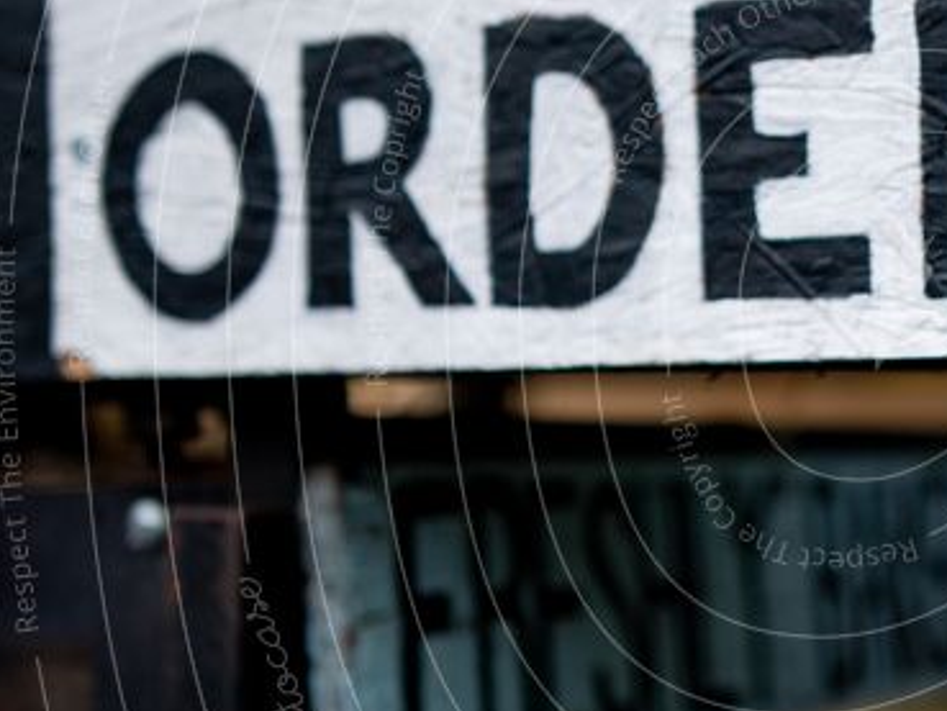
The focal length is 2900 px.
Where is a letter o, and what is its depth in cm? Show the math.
Location: (252, 183)
Opposite edges: (193, 52), (193, 319)
Size in the image = 319 − 52 = 267 px
True size ≈ 7.5 cm
Depth = focal length × true size ÷ size in the image = 2900 × 7.5 ÷ 267 = 81.5 cm
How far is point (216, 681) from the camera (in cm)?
83.9
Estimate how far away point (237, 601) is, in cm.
83.7
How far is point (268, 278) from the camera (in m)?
0.807
